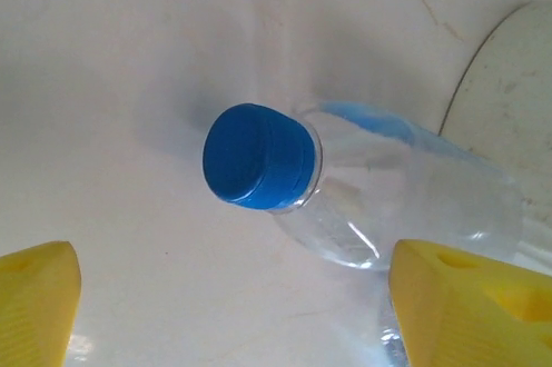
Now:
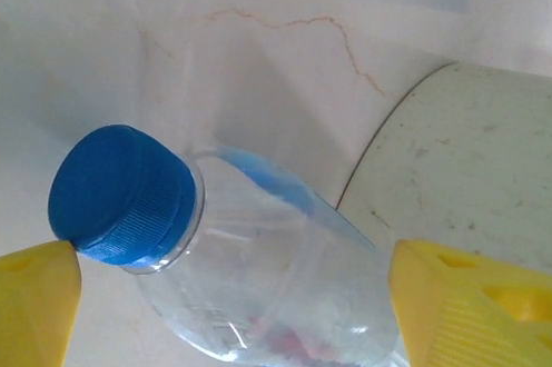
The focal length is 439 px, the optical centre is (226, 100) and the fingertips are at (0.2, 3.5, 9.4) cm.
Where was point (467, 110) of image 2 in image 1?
[550, 42]
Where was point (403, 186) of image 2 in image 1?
[497, 120]
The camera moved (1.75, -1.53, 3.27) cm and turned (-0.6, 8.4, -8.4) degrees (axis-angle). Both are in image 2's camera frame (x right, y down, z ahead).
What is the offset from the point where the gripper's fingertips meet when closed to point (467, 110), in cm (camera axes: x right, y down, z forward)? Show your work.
Same point in image 1: (550, 42)
Lens distortion: small
With the camera's turn undone = (550, 42) rotated by (0.6, -8.4, 8.4) degrees = (465, 82)
Parallax in y = 82 - 110 = -28 px
Pixels from centre = 82 - 100 = -18 px
Depth = (focal length * move down - pixels from centre * move ahead) / parallax = (439 * (-1.53) - (-18) * 3.27) / (-28) = (-671.67 - (-58.86)) / (-28) = -612.81 / (-28) = 21.9 cm
Right of the camera ≈ 12.2 cm
Down from the camera ≈ 0.5 cm
Offset = (right, down, depth) - fingertips = (12.2, 0.5, 21.9) - (0.2, 3.5, 9.4) = (12.0, -3.0, 12.5) cm
If I closed now, would that point be between the fingertips? no
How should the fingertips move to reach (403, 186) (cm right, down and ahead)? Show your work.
Same point in image 1: (497, 120)
Lens distortion: small
With the camera's turn undone = (497, 120) rotated by (0.6, -8.4, 8.4) degrees = (410, 146)
Parallax in y = 146 - 186 = -40 px
Pixels from centre = 146 - 100 = 46 px
Depth = (focal length * move down - pixels from centre * move ahead) / parallax = (439 * (-1.53) - 46 * 3.27) / (-40) = (-671.67 - 150.42) / (-40) = -822.09 / (-40) = 20.6 cm
Right of the camera = (x - centre x) * depth / focal length = (403 - 226) * 20.6 / 439 = 8.3 cm
Down from the camera = (y - centre y) * depth / focal length = (186 - 100) * 20.6 / 439 = 4.0 cm
Offset = (right, down, depth) - fingertips = (8.3, 4.0, 20.6) - (0.2, 3.5, 9.4) = (8.1, 0.5, 11.2) cm
If I closed now, would that point be between the fingertips? no
